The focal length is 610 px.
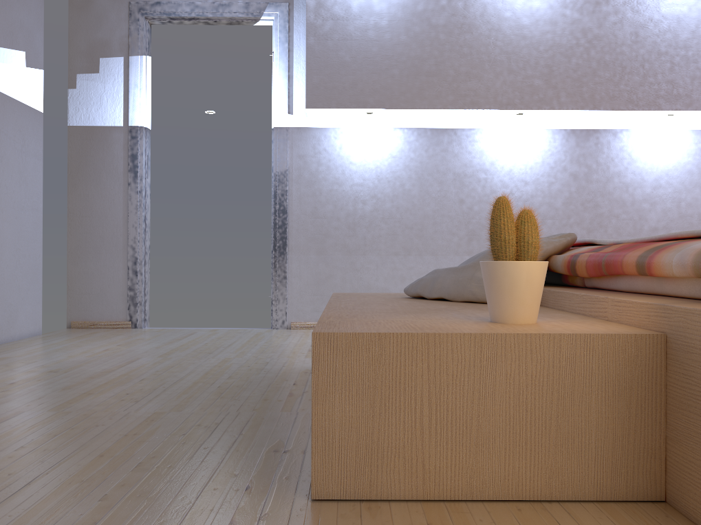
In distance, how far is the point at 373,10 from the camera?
3.72 meters

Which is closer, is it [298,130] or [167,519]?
[167,519]

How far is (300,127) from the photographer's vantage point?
3946 mm

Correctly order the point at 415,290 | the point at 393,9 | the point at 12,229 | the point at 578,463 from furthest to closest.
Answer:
the point at 393,9, the point at 12,229, the point at 415,290, the point at 578,463

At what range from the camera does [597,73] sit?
147 inches

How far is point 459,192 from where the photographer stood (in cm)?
395

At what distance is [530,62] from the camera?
373cm

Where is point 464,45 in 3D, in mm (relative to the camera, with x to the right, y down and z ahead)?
(698, -1326, 3726)

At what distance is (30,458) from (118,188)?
287 centimetres

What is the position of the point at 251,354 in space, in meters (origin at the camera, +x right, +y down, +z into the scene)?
(-0.47, 0.43, 2.87)

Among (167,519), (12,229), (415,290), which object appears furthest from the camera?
(12,229)

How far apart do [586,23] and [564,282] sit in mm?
2427

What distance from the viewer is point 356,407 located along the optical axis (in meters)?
1.10

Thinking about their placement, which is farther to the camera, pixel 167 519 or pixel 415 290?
pixel 415 290

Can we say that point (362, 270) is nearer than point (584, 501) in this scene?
No

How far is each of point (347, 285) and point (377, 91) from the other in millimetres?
1230

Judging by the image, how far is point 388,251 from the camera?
3.94 meters

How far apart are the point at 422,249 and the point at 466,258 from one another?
0.29m

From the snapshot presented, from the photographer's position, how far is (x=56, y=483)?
1185 millimetres

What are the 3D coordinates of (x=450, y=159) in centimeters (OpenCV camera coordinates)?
(65, -67, 395)

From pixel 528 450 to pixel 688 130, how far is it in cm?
361

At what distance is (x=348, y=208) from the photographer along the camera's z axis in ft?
12.9

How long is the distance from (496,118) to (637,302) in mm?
2934
